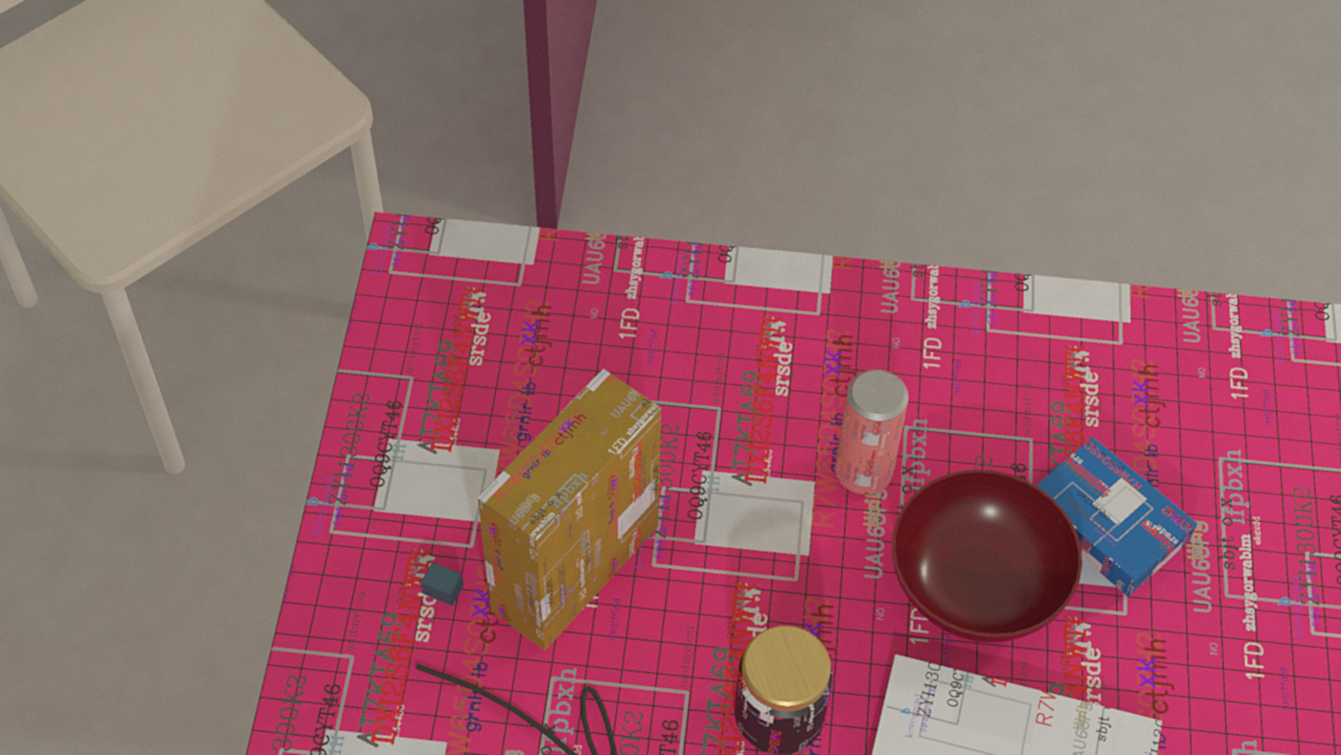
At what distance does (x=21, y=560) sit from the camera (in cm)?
279.4

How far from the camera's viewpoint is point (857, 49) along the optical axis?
3335 mm

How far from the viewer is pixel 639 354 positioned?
6.433ft

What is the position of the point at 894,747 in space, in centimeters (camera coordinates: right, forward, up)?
(18.7, 171.9, -31.0)

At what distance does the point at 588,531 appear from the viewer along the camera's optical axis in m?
1.71

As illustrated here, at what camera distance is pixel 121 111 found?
103.79 inches

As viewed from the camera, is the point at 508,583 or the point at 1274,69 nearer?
the point at 508,583

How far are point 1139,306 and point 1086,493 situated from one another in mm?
248

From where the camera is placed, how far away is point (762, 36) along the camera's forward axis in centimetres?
334.7

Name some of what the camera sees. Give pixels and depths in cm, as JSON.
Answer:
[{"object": "bowl", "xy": [986, 555], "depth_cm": 184.2}]

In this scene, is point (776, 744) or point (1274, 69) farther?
point (1274, 69)

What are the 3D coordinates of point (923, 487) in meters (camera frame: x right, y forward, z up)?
(0.224, 1.819, -0.097)

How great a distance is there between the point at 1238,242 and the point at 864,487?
4.832ft

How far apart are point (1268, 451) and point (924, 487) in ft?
1.13

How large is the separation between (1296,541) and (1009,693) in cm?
32.3

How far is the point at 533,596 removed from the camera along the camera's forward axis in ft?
5.62

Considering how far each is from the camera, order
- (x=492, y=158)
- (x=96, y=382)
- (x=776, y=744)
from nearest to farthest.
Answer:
(x=776, y=744)
(x=96, y=382)
(x=492, y=158)

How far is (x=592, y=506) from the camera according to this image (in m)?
1.69
